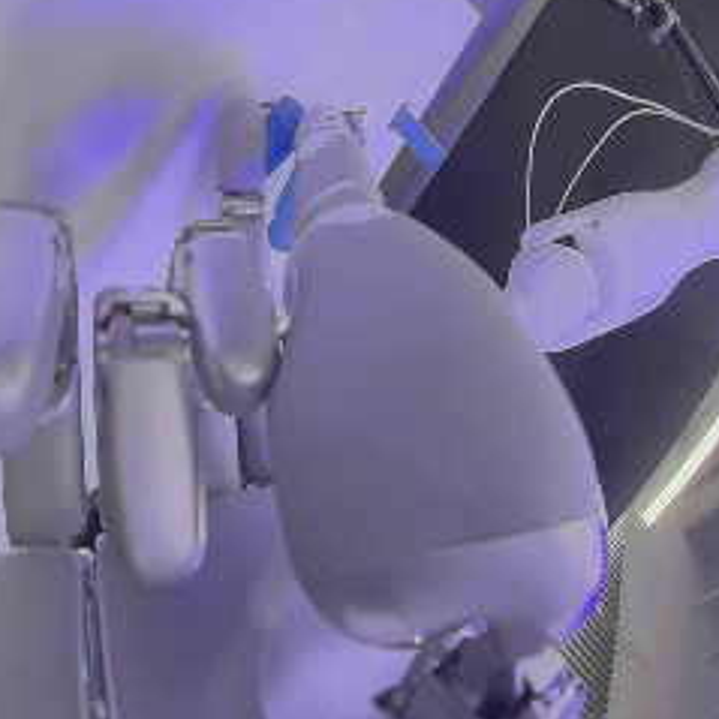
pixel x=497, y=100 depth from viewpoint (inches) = 25.8
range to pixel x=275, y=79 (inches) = 5.2
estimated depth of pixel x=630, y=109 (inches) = 23.6
